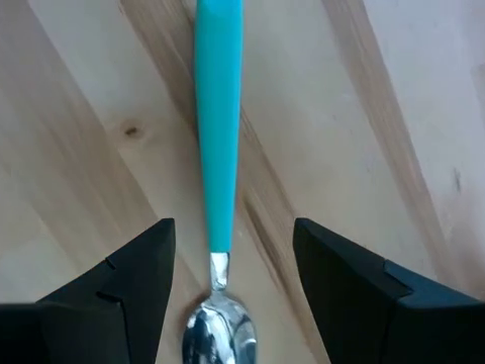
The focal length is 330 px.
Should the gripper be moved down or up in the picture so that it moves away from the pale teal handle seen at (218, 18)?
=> down
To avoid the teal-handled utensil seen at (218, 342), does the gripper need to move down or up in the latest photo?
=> up
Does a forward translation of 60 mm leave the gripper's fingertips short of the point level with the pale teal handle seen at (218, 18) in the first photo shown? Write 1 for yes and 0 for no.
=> 0
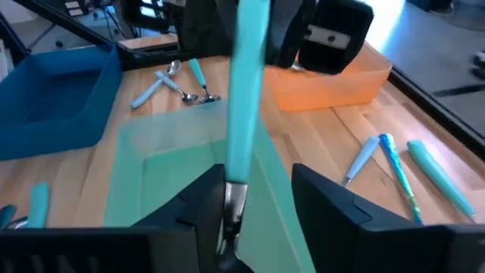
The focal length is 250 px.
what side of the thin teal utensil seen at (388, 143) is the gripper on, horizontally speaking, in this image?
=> left
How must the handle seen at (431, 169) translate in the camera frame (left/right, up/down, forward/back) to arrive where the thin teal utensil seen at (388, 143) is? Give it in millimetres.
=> 30 left, 31 up, 44 forward
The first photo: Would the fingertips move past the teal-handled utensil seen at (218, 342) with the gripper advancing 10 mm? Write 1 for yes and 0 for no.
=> 0
